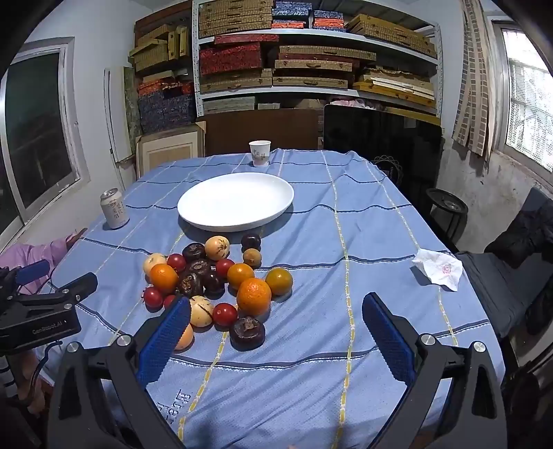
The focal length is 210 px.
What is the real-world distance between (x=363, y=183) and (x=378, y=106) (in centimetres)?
124.6

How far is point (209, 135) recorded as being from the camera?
1412mm

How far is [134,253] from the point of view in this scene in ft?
1.17

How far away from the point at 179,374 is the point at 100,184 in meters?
1.64

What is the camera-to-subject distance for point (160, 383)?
0.17 m

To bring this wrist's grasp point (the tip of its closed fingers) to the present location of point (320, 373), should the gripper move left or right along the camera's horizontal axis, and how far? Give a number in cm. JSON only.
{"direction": "right", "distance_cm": 4.3}

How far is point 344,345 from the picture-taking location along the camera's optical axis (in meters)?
0.21

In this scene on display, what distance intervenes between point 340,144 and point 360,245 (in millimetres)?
1220

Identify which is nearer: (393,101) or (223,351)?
(223,351)

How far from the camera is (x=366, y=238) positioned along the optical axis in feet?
1.22

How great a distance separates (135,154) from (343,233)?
187.3cm

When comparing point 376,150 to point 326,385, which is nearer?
point 326,385

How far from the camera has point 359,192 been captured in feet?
1.73

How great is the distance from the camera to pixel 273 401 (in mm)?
161

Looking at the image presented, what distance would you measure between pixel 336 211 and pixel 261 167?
1.161 ft

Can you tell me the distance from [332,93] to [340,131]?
0.30 metres

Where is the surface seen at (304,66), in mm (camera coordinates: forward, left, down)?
(1108, -183, -1153)

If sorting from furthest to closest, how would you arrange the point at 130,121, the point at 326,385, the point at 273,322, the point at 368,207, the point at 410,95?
the point at 130,121 > the point at 410,95 > the point at 368,207 > the point at 273,322 > the point at 326,385

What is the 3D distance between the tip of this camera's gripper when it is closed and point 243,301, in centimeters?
12.5

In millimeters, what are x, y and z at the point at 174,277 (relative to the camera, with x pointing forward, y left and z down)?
(274, 147, 60)

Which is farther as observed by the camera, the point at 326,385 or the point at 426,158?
the point at 426,158

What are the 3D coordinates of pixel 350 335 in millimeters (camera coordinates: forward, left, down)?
(220, -85, 118)

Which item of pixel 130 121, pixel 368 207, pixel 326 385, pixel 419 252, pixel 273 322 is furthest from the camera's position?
pixel 130 121

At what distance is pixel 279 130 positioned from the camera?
139.3 cm

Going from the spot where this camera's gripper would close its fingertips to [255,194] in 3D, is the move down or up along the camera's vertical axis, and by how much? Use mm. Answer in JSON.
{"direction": "up", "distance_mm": 136}

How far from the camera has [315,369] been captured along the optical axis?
0.19 meters

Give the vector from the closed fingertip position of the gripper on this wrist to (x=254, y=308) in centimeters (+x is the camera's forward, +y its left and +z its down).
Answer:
(10.9, 2.8, 4.8)
